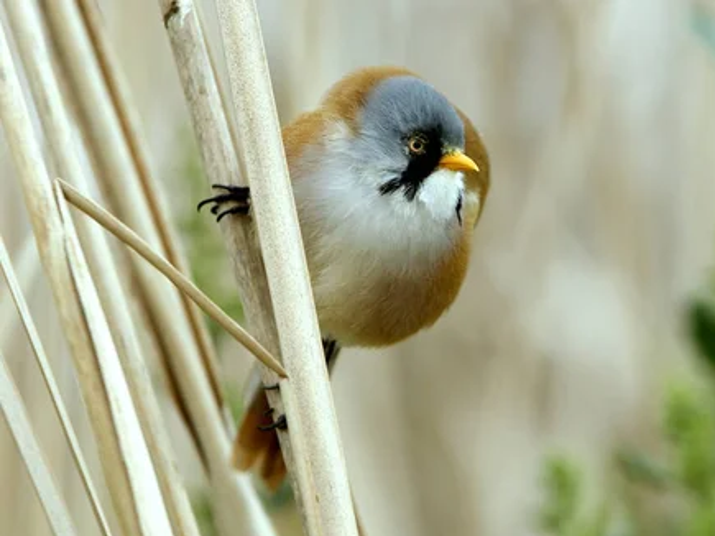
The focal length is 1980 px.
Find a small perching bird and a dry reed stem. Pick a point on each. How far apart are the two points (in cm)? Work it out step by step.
Small perching bird: pixel (372, 221), depth ≈ 54.8 cm
Dry reed stem: pixel (170, 273), depth ≈ 44.3 cm
Difference in the image plane ≈ 4.2 cm
Depth difference = 54.8 - 44.3 = 10.5 cm
Straight-line distance = sqrt(difference in the image plane^2 + depth difference^2) = sqrt(4.2^2 + 10.5^2) = 11.3 cm
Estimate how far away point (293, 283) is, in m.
0.444
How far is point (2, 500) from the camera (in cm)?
71.5
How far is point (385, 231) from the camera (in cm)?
55.0
